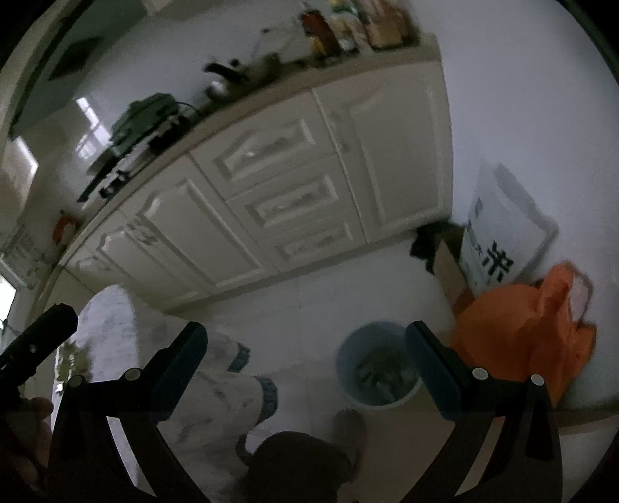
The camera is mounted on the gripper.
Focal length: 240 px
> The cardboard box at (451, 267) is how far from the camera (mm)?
700 millimetres
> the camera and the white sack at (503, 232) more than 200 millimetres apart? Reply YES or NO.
YES
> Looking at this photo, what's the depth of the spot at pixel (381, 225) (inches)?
36.8 inches
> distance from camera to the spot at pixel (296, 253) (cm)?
101.1 centimetres
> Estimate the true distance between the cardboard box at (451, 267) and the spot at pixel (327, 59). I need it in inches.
32.6 inches
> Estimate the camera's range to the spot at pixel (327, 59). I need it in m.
0.613 metres
